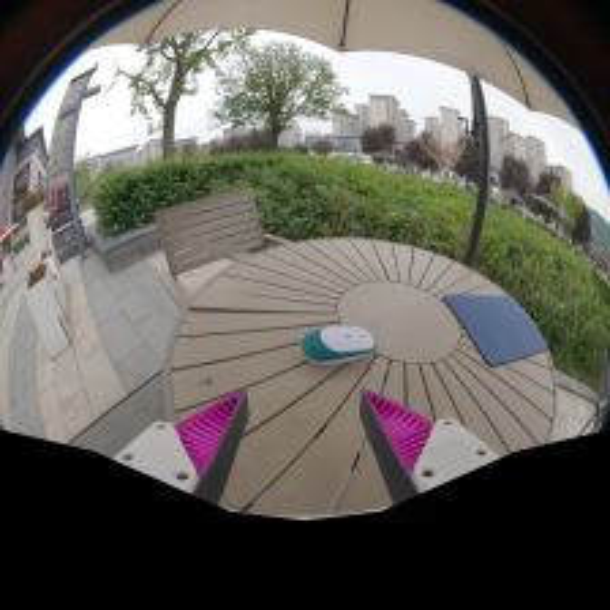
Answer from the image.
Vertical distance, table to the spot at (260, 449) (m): 0.000
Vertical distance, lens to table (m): 0.240
